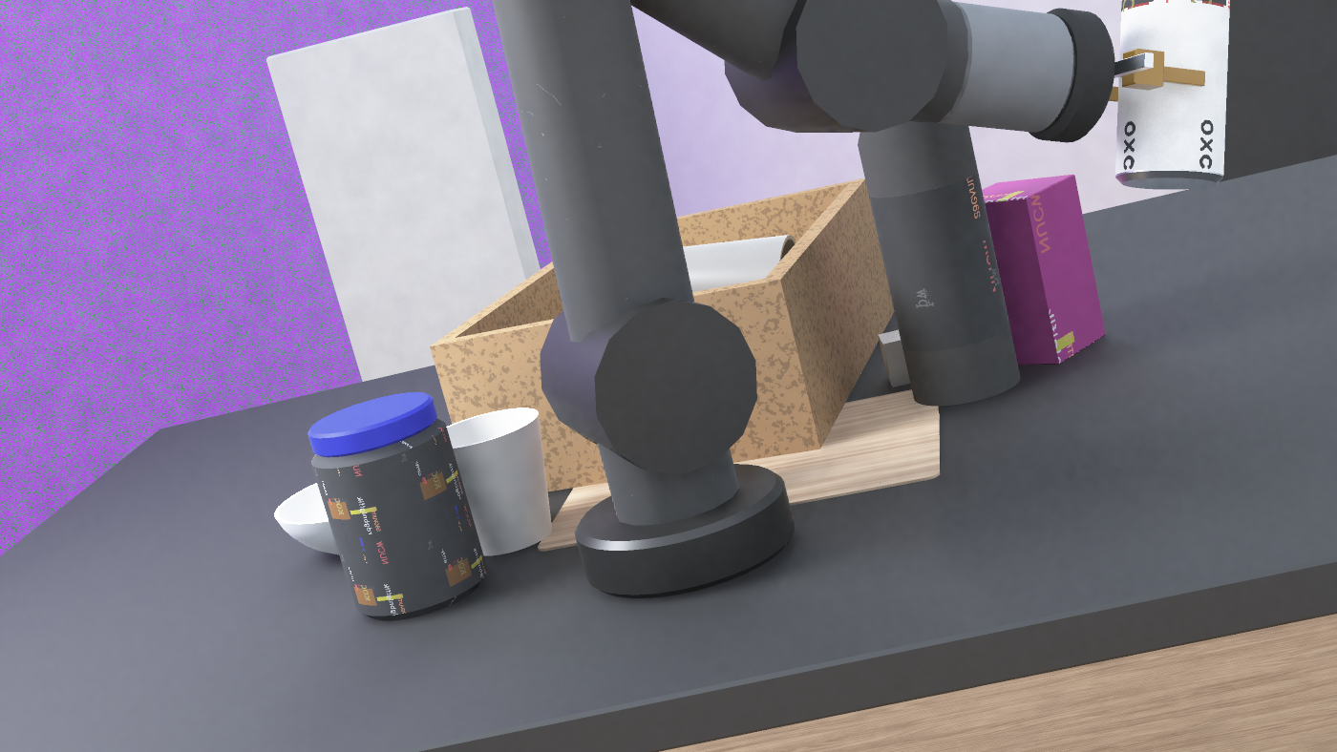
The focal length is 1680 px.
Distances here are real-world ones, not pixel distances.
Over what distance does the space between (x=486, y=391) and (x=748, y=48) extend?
357 mm

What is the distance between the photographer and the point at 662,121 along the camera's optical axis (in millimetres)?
4673

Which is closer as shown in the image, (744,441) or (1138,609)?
(1138,609)

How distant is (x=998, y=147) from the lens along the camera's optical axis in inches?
159.33

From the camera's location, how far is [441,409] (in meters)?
1.558

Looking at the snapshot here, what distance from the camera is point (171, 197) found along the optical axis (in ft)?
11.643

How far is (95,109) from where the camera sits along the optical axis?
11.231 ft

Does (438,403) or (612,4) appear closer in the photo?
(612,4)

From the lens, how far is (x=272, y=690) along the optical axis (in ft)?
3.134

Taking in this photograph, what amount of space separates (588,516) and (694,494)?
8.1 centimetres

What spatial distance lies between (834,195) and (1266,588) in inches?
28.95

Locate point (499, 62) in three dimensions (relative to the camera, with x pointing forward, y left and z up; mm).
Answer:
(4274, 428, 797)

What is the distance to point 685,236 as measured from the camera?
1.506m

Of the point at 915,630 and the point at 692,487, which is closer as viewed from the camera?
the point at 915,630

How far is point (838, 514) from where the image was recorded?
1.006m

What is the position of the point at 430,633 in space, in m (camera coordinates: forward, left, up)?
(0.983, 0.139, -0.150)

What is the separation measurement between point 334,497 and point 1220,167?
0.581m
